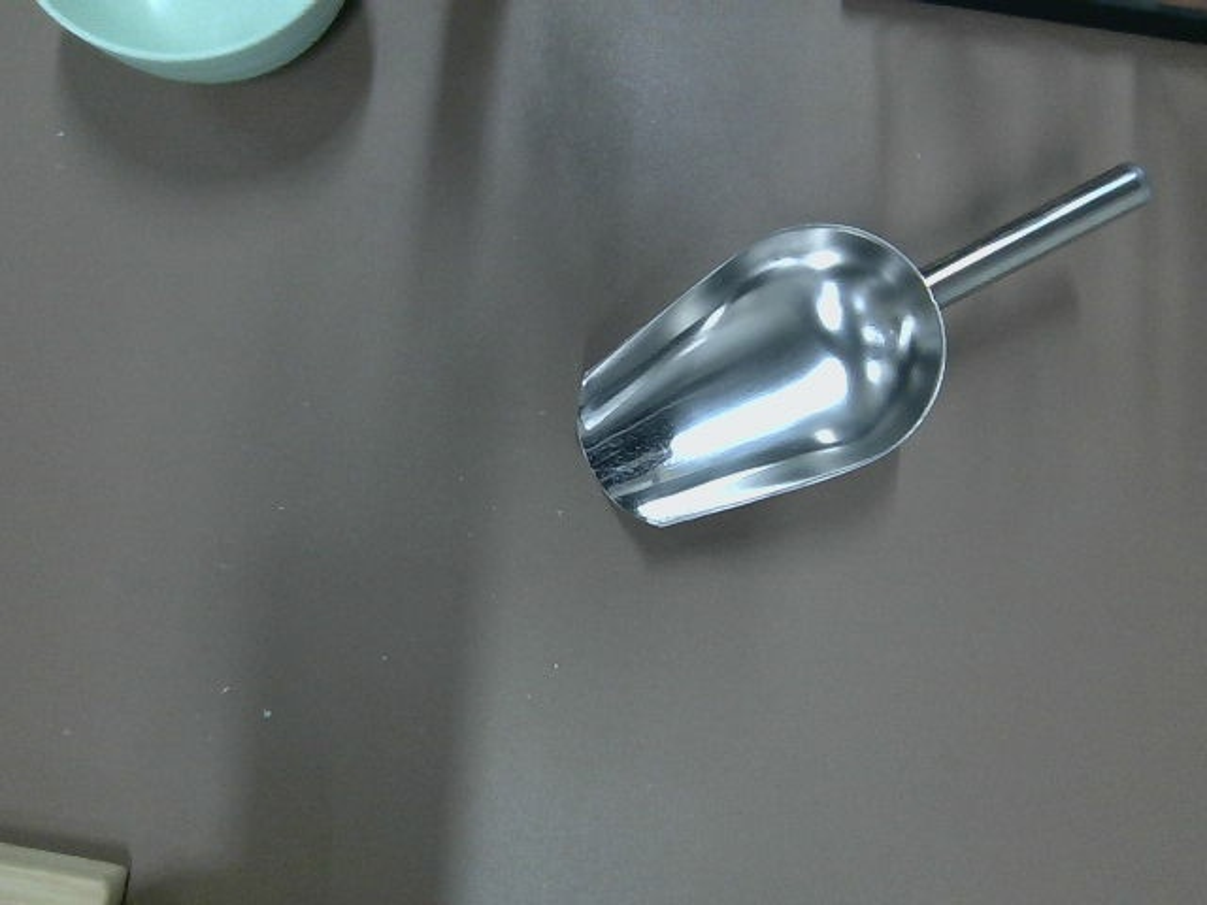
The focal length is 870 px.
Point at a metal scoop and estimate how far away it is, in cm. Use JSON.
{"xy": [794, 366], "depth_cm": 34.9}
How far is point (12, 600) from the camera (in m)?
0.353
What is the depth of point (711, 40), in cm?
39.0
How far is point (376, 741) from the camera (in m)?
0.353
